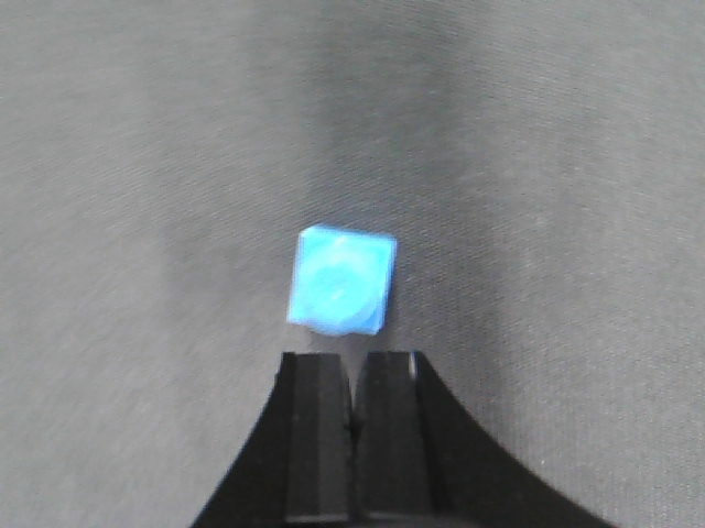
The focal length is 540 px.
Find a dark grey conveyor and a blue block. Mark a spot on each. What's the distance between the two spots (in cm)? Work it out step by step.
Dark grey conveyor: pixel (133, 165), depth ≈ 21.5 cm
Blue block: pixel (343, 281), depth ≈ 17.6 cm
Difference across the image ≈ 9.3 cm
Depth difference = 21.5 − 17.6 = 3.9 cm
Distance = √(difference across the image² + depth difference²) = √(9.3² + 3.9²) = 10.1 cm
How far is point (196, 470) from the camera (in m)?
0.223
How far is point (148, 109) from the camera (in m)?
0.213
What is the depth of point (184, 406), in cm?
22.1
